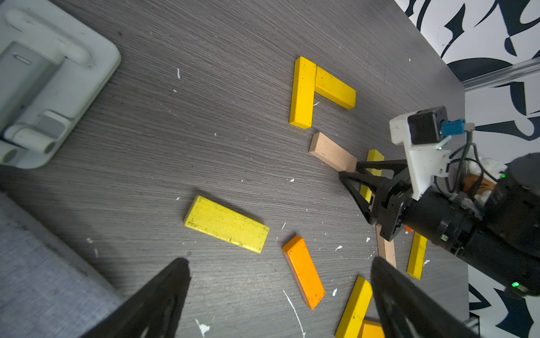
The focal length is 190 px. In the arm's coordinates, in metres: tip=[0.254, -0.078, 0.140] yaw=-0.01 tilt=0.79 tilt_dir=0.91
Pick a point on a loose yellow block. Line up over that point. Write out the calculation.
Loose yellow block: pixel (227, 224)
Spot straight below the gripper: (217, 229)
Gap right in the picture ~ 0.010 m
Gap up in the picture ~ 0.003 m
Picture right, in the arm's axes = (cos(yaw), sin(yaw)) = (cos(-0.01), sin(-0.01)) = (1.000, -0.010)
Picture up, in the arm's axes = (-sin(yaw), cos(yaw)) = (0.010, 1.000)
Move = gap right * picture right + gap up * picture up = 0.010 * (1.000, -0.010) + 0.003 * (0.010, 1.000) = (0.010, 0.003) m
New position = tip + move = (0.254, -0.078) + (0.010, 0.003) = (0.264, -0.075) m
Length of the move = sqrt(0.010**2 + 0.003**2) = 0.010 m
Lined up to begin with (within 0.02 m)? 0.010 < 0.02, so yes
